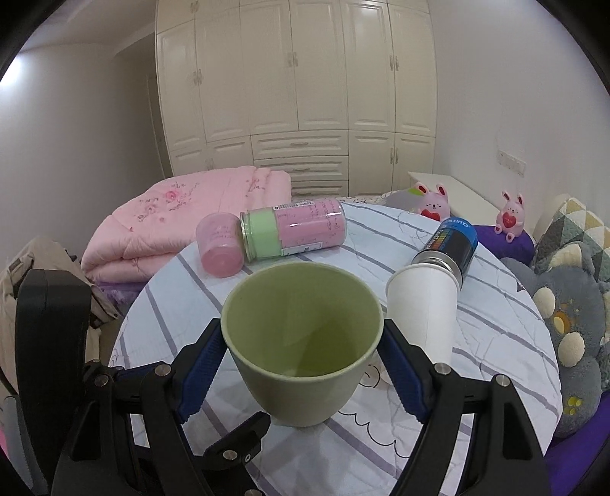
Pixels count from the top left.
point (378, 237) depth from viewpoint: 34.4 cm
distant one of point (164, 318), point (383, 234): Point (383, 234)
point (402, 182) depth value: 186.8 cm
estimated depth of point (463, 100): 105.4 cm
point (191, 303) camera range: 25.6 cm
